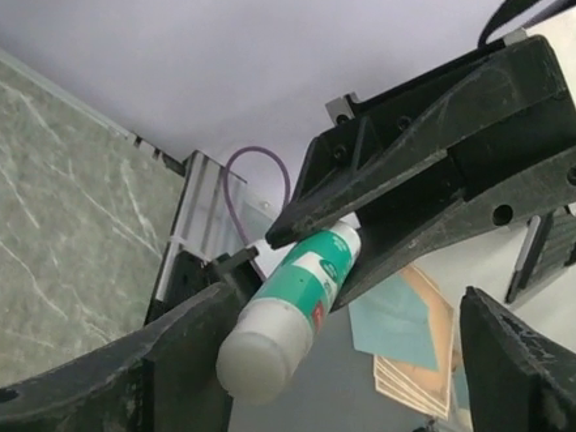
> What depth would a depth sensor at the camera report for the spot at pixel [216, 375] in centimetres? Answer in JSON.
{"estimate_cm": 13.0}
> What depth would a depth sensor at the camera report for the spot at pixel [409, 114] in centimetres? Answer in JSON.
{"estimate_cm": 22.4}
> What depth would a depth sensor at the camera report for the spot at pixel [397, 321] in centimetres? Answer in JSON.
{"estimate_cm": 99.0}
